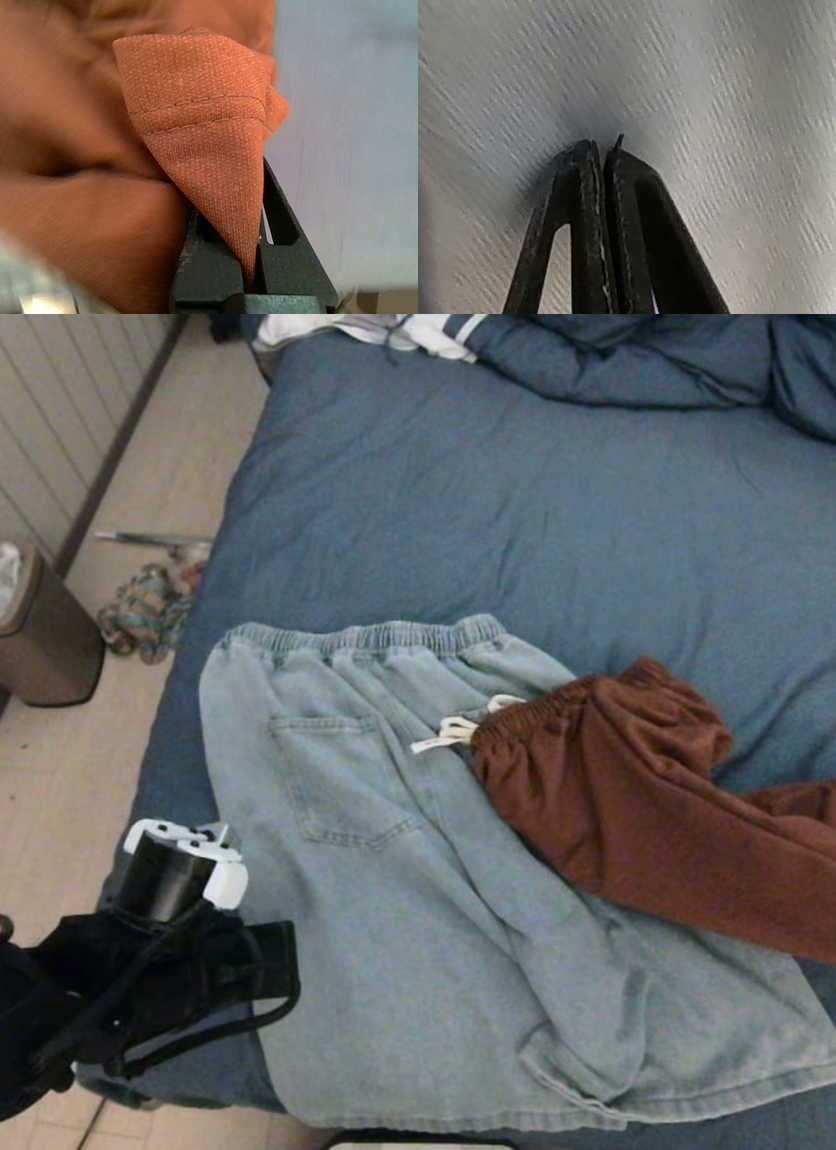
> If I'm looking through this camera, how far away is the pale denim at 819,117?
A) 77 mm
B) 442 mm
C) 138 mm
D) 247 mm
C) 138 mm
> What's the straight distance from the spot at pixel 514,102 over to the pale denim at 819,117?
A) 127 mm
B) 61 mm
B) 61 mm
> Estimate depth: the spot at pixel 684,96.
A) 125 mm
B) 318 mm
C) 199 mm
A) 125 mm
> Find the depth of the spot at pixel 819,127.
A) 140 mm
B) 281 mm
A) 140 mm
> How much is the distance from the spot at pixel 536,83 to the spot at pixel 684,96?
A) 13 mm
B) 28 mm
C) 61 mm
B) 28 mm
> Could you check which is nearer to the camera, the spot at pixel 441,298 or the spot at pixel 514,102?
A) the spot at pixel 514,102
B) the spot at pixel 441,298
A) the spot at pixel 514,102
